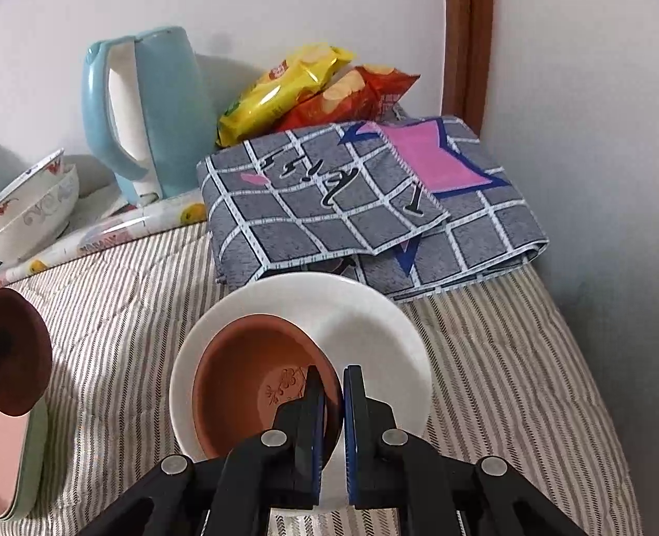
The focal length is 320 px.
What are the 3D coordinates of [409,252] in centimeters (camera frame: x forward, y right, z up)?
(24.2, 6.1, 1.2)

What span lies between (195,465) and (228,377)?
6.2cm

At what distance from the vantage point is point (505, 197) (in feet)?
0.770

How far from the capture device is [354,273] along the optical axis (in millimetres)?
236

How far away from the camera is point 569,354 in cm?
18.6

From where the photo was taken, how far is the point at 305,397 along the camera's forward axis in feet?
0.316

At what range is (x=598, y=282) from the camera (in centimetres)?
27.0

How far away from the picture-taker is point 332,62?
29.9 cm

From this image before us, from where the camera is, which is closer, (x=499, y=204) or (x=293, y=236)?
(x=293, y=236)

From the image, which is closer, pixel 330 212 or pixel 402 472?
pixel 402 472

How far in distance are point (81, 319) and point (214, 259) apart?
0.500 feet

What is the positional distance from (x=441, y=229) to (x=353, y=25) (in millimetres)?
347

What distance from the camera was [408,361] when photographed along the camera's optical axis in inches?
5.62

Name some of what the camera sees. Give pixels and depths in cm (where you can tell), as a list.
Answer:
- white bowl [370, 324]: 16.4 cm
- green plate [34, 459]
- folded cloth [354, 209]: 25.0 cm

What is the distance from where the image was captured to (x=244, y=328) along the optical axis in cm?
12.5

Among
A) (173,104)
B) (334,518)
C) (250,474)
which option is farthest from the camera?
(173,104)

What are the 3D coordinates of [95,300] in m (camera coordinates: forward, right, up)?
(0.256, -0.234, -0.028)

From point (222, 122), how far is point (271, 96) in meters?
0.066
